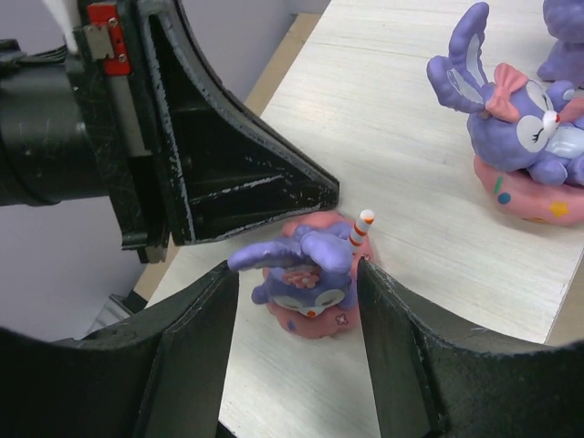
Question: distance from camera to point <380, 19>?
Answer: 24.1 centimetres

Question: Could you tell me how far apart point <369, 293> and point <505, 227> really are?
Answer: 8.7 centimetres

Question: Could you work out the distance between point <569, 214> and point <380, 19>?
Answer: 17.6 centimetres

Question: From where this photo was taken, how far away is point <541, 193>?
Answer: 14.5 centimetres

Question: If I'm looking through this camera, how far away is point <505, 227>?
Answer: 16.5 centimetres

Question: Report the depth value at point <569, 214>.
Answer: 14.2 centimetres

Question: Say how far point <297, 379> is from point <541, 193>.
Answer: 13.8 centimetres

